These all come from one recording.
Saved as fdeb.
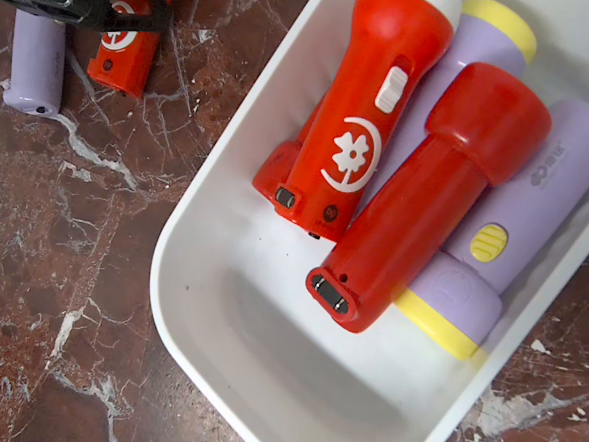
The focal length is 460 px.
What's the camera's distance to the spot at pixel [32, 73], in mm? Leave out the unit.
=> 360
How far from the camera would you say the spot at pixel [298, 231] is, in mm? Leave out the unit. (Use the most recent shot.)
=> 286
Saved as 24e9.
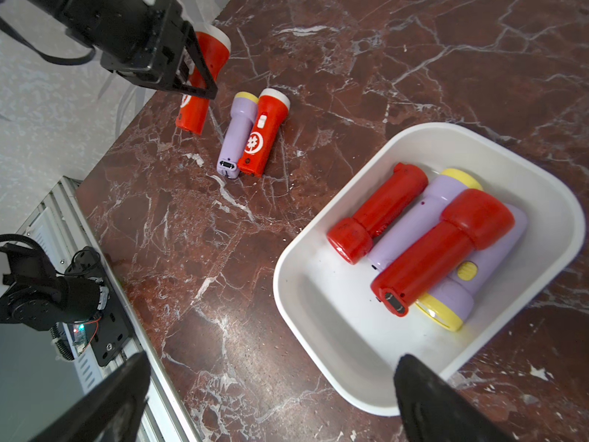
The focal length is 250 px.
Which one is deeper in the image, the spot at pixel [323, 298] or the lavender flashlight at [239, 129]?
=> lavender flashlight at [239, 129]
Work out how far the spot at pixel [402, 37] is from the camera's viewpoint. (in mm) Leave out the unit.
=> 382
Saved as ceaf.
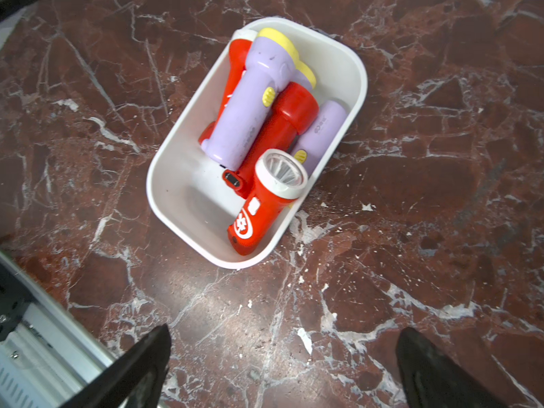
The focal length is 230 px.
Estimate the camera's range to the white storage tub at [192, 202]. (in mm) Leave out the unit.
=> 310
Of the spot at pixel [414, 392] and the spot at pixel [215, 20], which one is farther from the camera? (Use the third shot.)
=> spot at pixel [215, 20]
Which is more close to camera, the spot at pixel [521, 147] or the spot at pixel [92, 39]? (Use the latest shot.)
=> spot at pixel [521, 147]
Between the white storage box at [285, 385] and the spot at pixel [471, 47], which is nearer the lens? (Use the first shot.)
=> spot at pixel [471, 47]
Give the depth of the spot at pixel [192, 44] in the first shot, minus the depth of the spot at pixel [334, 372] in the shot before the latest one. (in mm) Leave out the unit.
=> 114
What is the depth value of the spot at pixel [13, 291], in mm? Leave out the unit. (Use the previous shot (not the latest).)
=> 260
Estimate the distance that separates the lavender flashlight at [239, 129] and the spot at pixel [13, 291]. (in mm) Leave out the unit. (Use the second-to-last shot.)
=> 341
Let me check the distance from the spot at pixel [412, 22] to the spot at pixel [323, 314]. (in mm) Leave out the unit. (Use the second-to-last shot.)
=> 408
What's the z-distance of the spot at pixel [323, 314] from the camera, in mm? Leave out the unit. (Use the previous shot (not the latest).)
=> 297
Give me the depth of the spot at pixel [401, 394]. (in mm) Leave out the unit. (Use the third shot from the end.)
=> 246
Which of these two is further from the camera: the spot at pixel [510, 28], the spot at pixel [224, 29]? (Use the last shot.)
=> spot at pixel [224, 29]
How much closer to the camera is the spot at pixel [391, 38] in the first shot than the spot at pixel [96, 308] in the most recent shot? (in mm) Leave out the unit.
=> 114
